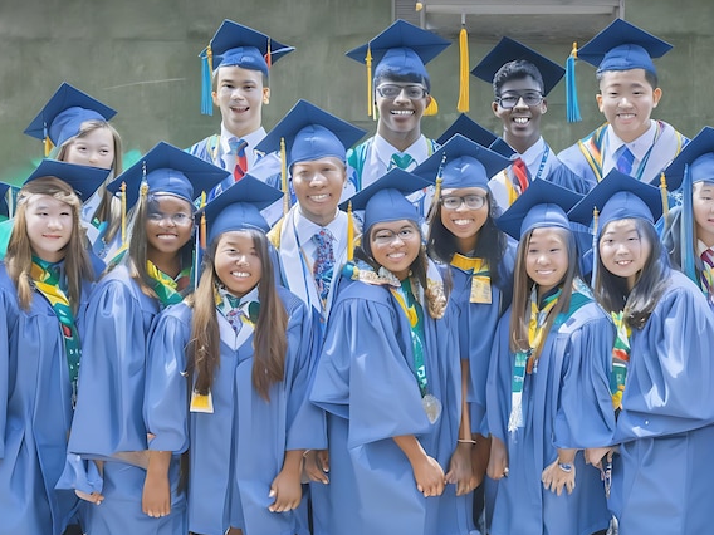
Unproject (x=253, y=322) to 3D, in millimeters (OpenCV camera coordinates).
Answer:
(-388, 205, 3904)

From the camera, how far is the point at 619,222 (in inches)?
155

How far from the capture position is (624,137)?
5092 millimetres

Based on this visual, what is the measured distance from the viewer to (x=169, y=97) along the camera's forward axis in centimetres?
763

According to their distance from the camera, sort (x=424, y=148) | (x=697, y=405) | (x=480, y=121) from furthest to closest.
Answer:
(x=480, y=121) > (x=424, y=148) > (x=697, y=405)

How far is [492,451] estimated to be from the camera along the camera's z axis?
4.00m

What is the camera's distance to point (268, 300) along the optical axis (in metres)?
3.88

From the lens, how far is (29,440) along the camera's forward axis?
3.84 metres

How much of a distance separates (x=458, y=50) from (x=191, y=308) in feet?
14.0

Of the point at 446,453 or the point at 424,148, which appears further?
the point at 424,148

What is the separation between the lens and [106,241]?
4.54 meters

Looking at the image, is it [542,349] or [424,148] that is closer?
[542,349]

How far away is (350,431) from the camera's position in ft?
12.5

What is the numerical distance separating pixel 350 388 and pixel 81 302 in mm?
1100

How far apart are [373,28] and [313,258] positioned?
354 centimetres

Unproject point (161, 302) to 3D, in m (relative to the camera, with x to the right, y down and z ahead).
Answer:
(-0.76, 0.13, 4.04)

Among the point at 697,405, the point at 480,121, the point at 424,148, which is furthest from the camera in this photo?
the point at 480,121

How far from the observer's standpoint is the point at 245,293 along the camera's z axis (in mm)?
3957

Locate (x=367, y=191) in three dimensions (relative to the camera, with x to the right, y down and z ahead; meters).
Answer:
(0.04, -0.29, 4.05)

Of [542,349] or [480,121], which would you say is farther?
[480,121]

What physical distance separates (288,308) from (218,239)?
0.38m

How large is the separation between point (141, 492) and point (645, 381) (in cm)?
190

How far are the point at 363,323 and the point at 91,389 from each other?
1031 millimetres
